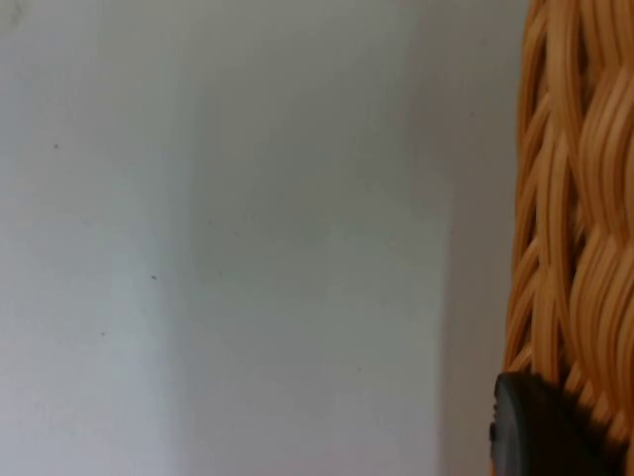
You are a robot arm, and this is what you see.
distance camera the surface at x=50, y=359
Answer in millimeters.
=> Somewhere near 168 millimeters.
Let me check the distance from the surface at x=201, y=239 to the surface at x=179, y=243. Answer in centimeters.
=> Looks like 0.6 centimeters.
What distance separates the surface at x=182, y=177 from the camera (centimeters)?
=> Its depth is about 17.1 centimeters.
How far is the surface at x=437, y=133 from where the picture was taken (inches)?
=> Close to 7.8 inches.
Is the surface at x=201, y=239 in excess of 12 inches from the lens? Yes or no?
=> No.
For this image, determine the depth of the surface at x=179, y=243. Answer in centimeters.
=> 17.4 centimeters.
